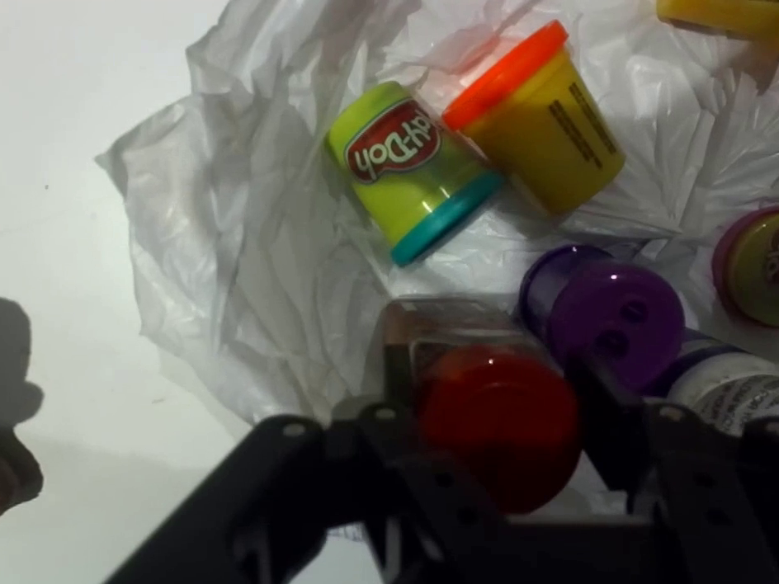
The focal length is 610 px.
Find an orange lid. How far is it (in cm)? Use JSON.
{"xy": [512, 71], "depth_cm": 19.8}
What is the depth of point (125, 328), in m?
0.265
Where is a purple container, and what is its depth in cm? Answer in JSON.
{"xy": [600, 303], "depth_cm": 20.0}
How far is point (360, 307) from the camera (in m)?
0.251
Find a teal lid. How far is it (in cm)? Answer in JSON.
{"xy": [465, 200], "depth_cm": 20.4}
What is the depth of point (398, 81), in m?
0.230
